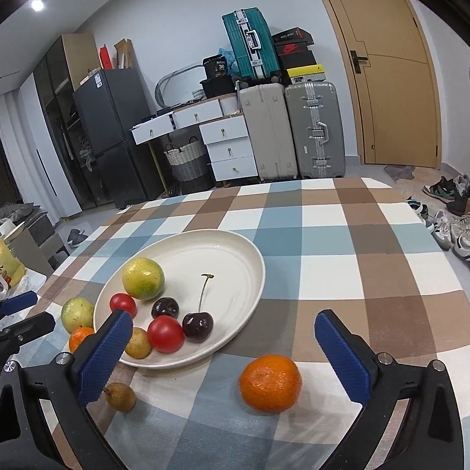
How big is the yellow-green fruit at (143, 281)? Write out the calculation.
Physical span ≈ 4.6 cm
Edges: (143, 257), (143, 300)
Apparent span = 300 − 257 = 43 px
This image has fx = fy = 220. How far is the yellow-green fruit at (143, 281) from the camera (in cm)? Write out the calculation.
Distance from the camera = focal length × physical span / apparent span = 220 × 4.6 / 43 = 23.5 cm
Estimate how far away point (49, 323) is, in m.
0.142
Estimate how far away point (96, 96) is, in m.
1.428
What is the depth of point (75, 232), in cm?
188.4
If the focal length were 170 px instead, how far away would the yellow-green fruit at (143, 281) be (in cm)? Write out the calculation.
Distance from the camera = focal length × physical span / apparent span = 170 × 4.6 / 43 = 18.2 cm
